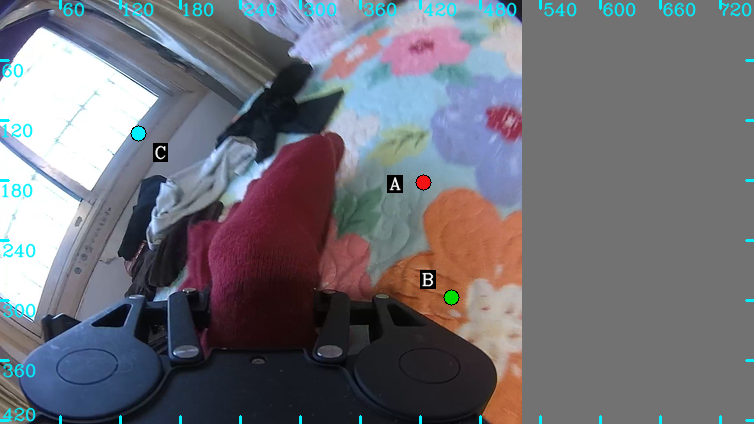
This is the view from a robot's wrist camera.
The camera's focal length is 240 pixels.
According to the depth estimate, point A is 161mm from the camera.
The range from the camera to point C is 1031mm.
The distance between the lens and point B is 107mm.
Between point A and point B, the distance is 96mm.
